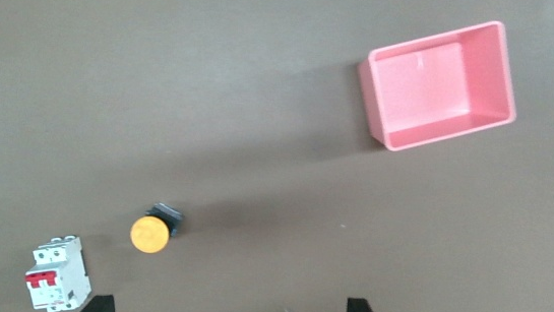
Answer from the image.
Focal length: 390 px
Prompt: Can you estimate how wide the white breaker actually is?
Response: roughly 6.9 centimeters

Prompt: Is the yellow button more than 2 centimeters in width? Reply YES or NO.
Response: YES

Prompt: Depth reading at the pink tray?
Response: roughly 48.4 centimeters

